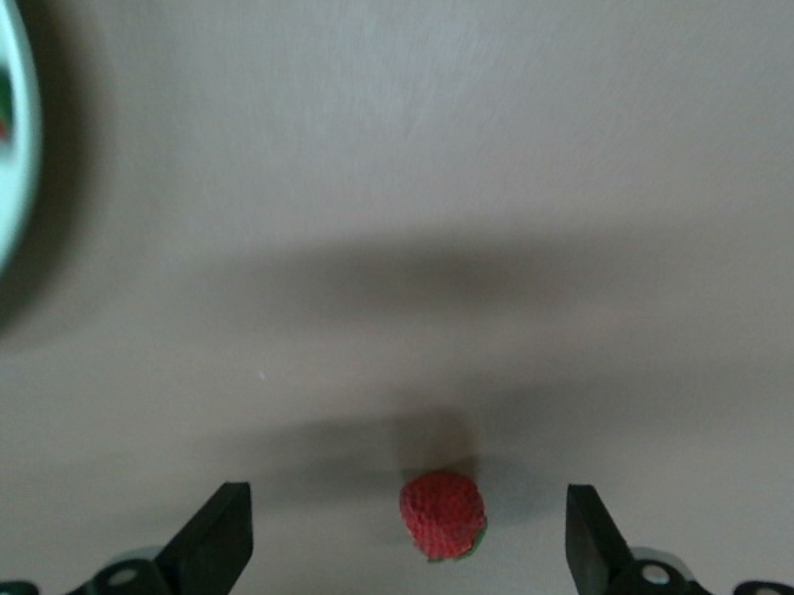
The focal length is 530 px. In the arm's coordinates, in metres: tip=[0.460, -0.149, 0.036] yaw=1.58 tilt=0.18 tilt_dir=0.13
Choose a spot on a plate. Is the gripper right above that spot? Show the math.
Plate: at (19, 202)
Spot straight below the gripper: (414, 425)
Gap right in the image ≈ -0.119 m
Gap up in the image ≈ 0.089 m
Image right, in the arm's axes = (cos(yaw), sin(yaw)) = (cos(1.58), sin(1.58)) = (-0.009, 1.000)
Image up, in the arm's axes = (-sin(yaw), cos(yaw)) = (-1.000, -0.009)
Move = gap right × image right + gap up × image up = -0.119 × (-0.009, 1.000) + 0.089 × (-1.000, -0.009) = (-0.088, -0.120) m
New position = tip + move = (0.460, -0.149) + (-0.088, -0.120) = (0.372, -0.269) m
Length of the move = √((-0.088)² + (-0.120)²) = 0.149 m
Lined up (within 0.02 m)? 0.149 ≥ 0.02, so no
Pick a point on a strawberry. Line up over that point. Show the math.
Strawberry: at (441, 504)
Spot straight below the gripper: (414, 425)
Gap right in the image ≈ 0.010 m
Gap up in the image ≈ -0.023 m
Image right, in the arm's axes = (cos(yaw), sin(yaw)) = (cos(1.58), sin(1.58)) = (-0.009, 1.000)
Image up, in the arm's axes = (-sin(yaw), cos(yaw)) = (-1.000, -0.009)
Move = gap right × image right + gap up × image up = 0.010 × (-0.009, 1.000) + (-0.023) × (-1.000, -0.009) = (0.023, 0.010) m
New position = tip + move = (0.460, -0.149) + (0.023, 0.010) = (0.483, -0.139) m
Length of the move = √(0.023² + 0.010²) = 0.025 m
Lined up to begin with (within 0.02 m)? 0.025 ≥ 0.02, so no
